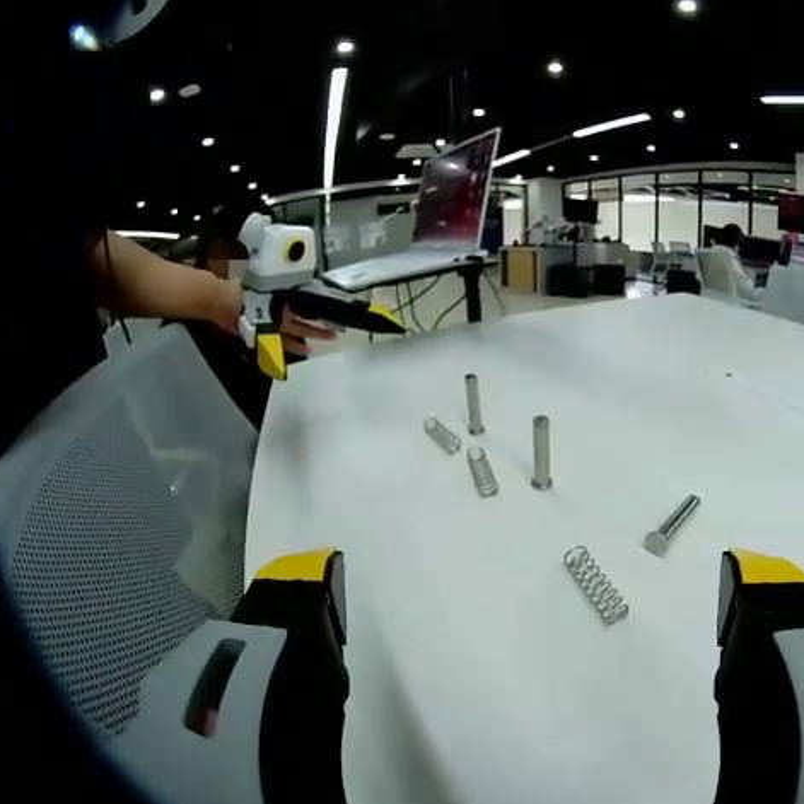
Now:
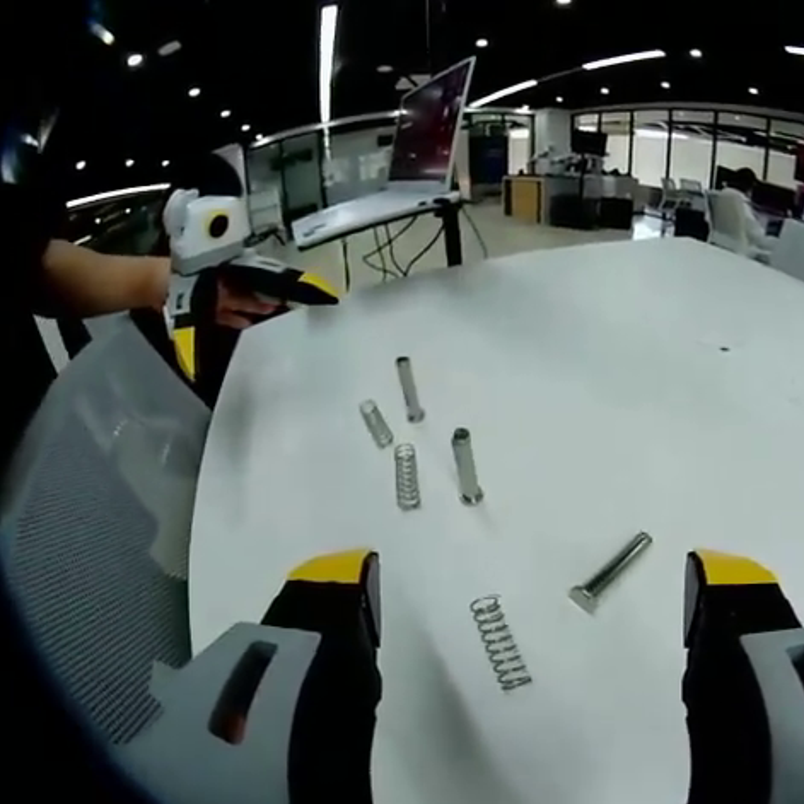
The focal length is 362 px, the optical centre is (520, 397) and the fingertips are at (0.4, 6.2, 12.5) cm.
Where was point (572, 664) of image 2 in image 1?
[658, 598]
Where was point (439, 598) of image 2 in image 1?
[528, 558]
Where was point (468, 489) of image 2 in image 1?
[540, 475]
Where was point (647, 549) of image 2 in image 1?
[696, 508]
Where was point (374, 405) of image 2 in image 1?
[437, 421]
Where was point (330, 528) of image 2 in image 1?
[407, 519]
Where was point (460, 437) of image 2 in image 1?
[539, 422]
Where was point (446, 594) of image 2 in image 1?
[534, 555]
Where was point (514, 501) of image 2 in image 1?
[578, 485]
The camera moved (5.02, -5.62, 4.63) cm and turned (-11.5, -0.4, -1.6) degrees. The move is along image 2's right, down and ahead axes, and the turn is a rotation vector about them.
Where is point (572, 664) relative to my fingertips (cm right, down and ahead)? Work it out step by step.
Same point in image 1: (658, 598)
Lens distortion: too large to triangulate
Depth ≈ 14.6 cm
Right of the camera ≈ 2.6 cm
Down from the camera ≈ 13.7 cm
From the fingertips = (right, down, depth) - fingertips = (2.6, 13.7, 14.6) - (0.4, 6.2, 12.5) = (2.2, 7.5, 2.1) cm
Between the fingers? no
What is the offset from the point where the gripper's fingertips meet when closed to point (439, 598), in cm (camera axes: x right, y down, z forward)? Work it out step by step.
Same point in image 1: (528, 558)
Lens distortion: too large to triangulate
Depth ≈ 17.8 cm
Right of the camera ≈ -4.6 cm
Down from the camera ≈ 11.4 cm
From the fingertips = (right, down, depth) - fingertips = (-4.6, 11.4, 17.8) - (0.4, 6.2, 12.5) = (-5.0, 5.2, 5.3) cm
Between the fingers? no
